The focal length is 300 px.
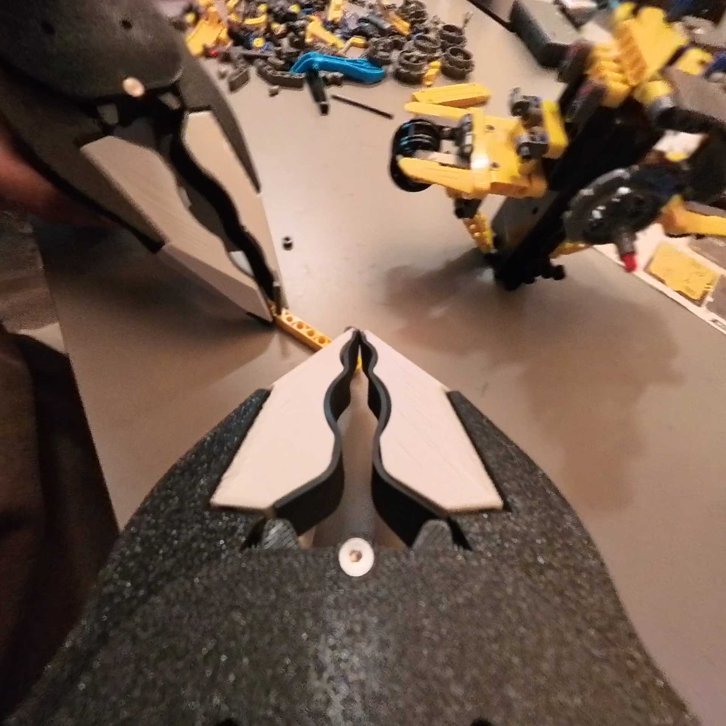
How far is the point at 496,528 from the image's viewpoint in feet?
0.20

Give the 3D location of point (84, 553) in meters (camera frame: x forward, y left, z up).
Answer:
(0.138, 0.126, -0.086)

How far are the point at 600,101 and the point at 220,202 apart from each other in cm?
18.3

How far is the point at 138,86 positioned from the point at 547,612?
0.691ft

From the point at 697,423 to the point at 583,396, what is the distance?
76mm

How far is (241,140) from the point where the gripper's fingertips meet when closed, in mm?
124

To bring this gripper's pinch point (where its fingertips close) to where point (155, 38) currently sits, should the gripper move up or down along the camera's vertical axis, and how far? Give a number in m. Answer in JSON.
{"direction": "up", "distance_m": 0.126}

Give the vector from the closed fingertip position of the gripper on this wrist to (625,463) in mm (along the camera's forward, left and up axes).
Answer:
(25, -154, -73)

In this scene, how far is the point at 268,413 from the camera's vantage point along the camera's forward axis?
8.7 cm

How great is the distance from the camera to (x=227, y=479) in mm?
69

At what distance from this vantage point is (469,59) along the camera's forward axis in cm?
33.6

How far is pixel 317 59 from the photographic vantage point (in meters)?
0.30

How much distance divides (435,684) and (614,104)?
20.4cm

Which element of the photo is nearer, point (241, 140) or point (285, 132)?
point (241, 140)

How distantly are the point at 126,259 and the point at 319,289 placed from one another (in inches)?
4.86

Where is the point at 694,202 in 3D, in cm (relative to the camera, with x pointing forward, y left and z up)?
(17.2, -18.8, 9.1)

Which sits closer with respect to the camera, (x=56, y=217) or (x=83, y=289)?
(x=56, y=217)

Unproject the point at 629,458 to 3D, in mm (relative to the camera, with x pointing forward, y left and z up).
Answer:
(180, -157, -56)

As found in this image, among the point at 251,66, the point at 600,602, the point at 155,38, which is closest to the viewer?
the point at 600,602

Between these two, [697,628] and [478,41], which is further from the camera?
[478,41]

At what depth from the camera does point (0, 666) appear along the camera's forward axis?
0.11 metres

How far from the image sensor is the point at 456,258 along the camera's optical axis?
23.1 centimetres

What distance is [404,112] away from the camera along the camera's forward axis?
1.003 feet

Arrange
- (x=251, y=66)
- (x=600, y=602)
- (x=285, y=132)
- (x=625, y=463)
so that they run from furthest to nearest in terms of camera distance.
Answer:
(x=251, y=66)
(x=285, y=132)
(x=625, y=463)
(x=600, y=602)

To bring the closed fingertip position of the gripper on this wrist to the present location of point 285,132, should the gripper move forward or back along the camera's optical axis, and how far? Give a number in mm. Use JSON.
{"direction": "forward", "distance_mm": 116}

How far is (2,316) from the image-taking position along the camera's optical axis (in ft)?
2.98

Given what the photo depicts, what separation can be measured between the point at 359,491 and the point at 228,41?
438mm
